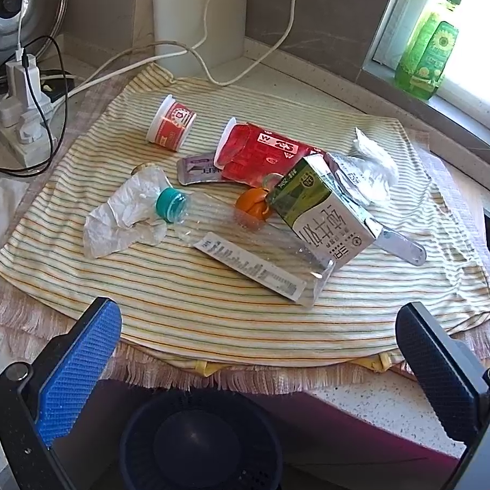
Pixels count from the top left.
1. For someone standing behind the camera and facing the same way, is the green cap at (171, 202) to their right or left of the bottle at (270, 255)? Format: JSON
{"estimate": "left"}
2. From the viewpoint of someone facing the lens, which side is the white tissue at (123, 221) on when compared to the bottle at (270, 255), right or left? Format: JSON
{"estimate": "right"}
